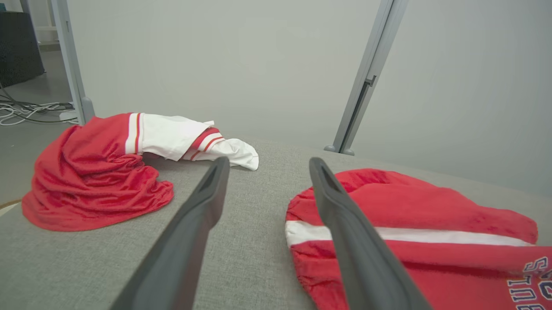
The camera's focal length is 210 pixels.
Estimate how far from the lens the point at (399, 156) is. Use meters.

0.766 m

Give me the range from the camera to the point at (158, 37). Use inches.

26.4 in

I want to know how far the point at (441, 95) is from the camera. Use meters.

0.650 m

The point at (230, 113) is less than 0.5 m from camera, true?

no

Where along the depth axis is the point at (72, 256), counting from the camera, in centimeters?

18.9 cm

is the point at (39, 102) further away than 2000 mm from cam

no

